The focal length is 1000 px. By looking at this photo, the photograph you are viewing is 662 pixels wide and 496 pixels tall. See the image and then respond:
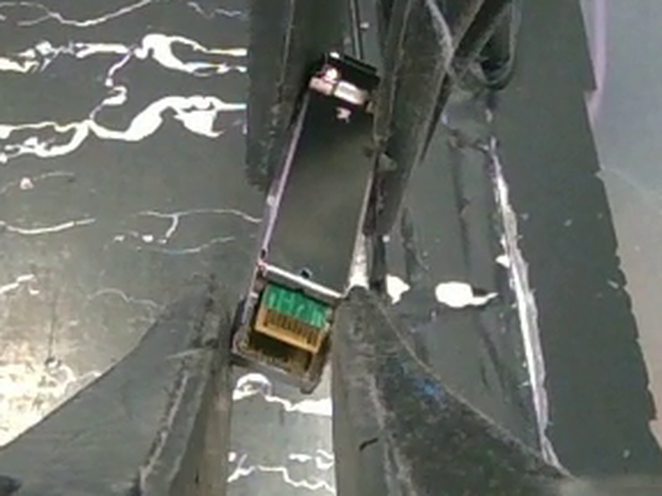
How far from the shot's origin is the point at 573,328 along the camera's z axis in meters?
0.480

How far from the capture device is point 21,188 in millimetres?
476

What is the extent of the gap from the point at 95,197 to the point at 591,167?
9.93 inches

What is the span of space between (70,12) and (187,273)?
164 millimetres

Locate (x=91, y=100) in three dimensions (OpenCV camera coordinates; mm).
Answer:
(-122, -76, 501)

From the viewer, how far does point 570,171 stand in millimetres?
517

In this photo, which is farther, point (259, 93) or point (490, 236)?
point (490, 236)

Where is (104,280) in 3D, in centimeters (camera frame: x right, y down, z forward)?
(-10.5, 1.4, 46.2)

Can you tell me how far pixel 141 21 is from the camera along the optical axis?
0.524 m

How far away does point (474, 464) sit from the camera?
0.083 meters

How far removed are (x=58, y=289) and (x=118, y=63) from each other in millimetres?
128

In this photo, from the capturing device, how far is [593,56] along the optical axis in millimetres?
550

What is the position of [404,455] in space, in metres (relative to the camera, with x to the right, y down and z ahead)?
(0.006, 0.017, 0.084)

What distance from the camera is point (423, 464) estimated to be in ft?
0.270

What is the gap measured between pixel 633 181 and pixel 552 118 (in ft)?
0.172

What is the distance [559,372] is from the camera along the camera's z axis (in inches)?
18.50

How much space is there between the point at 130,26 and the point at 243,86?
0.070 m

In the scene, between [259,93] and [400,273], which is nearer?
[259,93]

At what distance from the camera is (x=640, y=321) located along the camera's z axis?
0.486m

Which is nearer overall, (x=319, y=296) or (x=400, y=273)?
(x=319, y=296)
